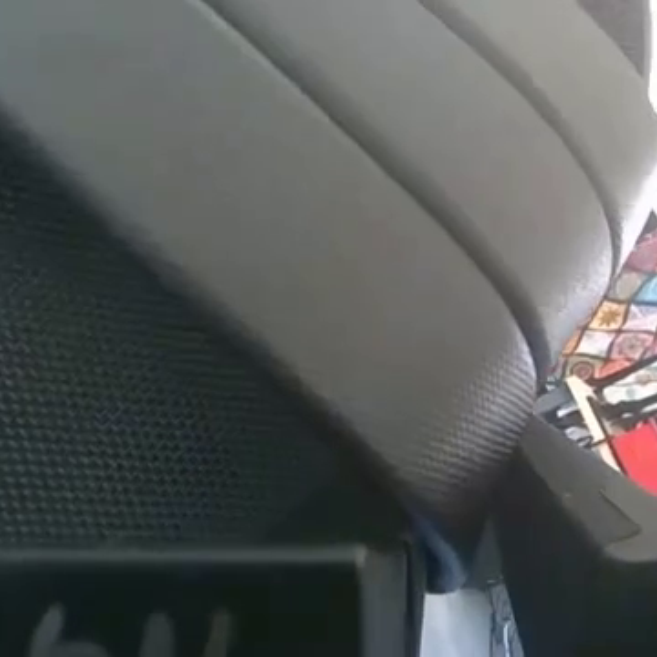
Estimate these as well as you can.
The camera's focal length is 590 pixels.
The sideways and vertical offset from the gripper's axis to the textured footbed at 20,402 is 0.064 m left and 0.015 m up.
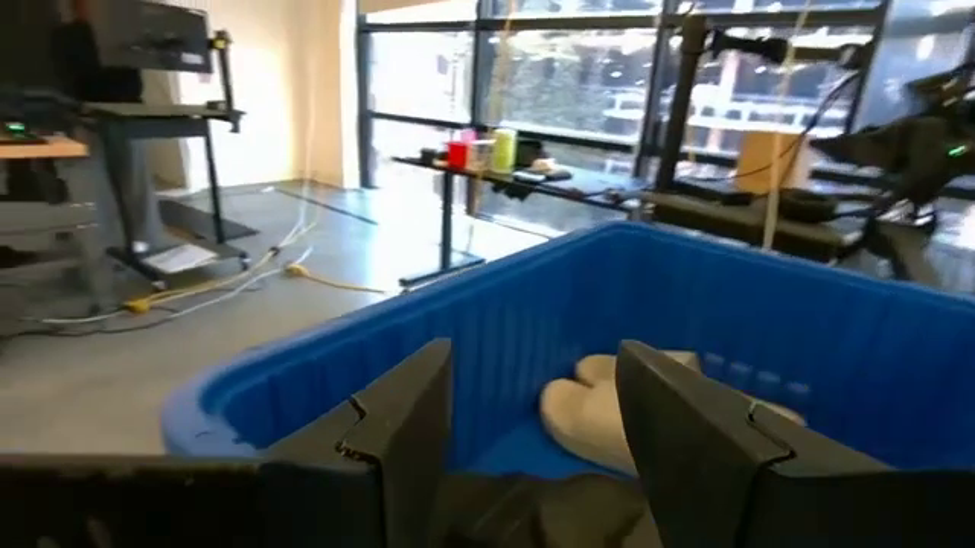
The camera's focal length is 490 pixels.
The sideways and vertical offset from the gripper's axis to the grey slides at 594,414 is 0.095 m right and 0.252 m down.
